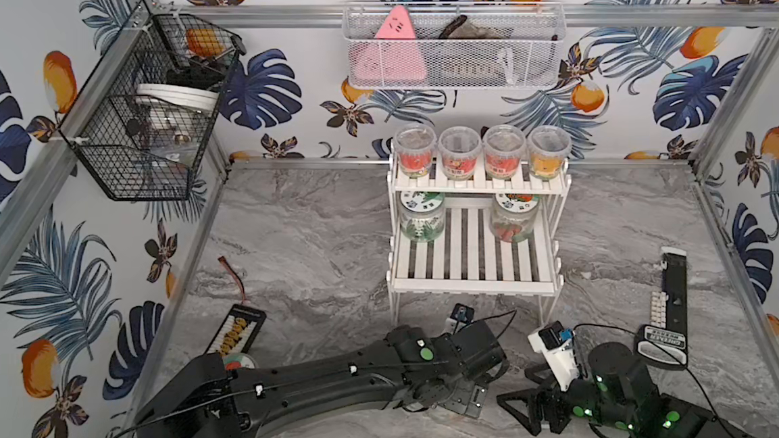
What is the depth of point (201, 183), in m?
1.20
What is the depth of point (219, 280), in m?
1.03
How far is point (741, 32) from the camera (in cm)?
101.1
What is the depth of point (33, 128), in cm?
69.0
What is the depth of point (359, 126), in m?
1.21
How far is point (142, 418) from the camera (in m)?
0.47
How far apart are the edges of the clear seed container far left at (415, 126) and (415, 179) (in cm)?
8.6
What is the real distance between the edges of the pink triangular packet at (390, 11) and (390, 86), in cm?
13.1
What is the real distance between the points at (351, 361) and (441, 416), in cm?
40.1
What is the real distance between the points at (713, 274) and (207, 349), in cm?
100.4
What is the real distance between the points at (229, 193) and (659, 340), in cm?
98.0
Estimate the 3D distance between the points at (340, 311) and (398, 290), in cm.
18.7
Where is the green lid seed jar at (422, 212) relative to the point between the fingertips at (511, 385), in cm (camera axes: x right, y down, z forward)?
-14.5, -27.8, 6.3
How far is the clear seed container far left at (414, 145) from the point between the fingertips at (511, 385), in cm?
41.3
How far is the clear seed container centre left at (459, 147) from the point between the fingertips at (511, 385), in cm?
39.0
